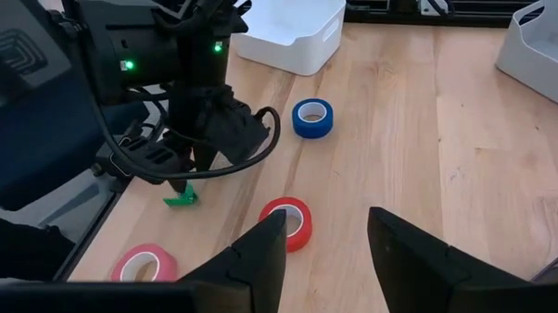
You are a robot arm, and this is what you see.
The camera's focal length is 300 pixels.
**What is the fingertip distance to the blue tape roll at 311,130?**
About 330 mm.

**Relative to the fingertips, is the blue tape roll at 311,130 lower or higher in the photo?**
Higher.

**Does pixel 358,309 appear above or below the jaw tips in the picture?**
Below.

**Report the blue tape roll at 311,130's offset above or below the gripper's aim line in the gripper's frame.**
Down by 43 mm.

